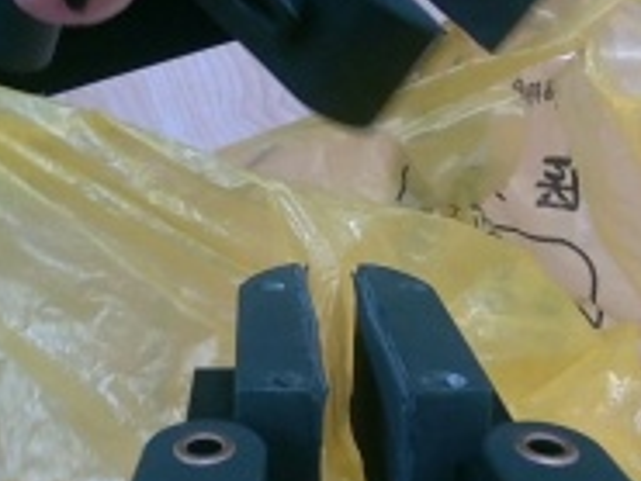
Query: The spot at column 240, row 119 and the spot at column 303, row 46: which of them is farther from the lens?
Result: the spot at column 240, row 119
Query: What is the depth value of the spot at column 344, row 230, in cm?
Result: 15.8cm
Query: Which is nearest the camera out of the spot at column 251, row 32 and the spot at column 299, row 420?
Result: the spot at column 299, row 420
Query: Estimate the distance from the camera to the spot at column 240, row 430. [cm]
Result: 7.2cm
Query: What's the depth to the spot at column 448, row 403, in cm?
Result: 7.5cm
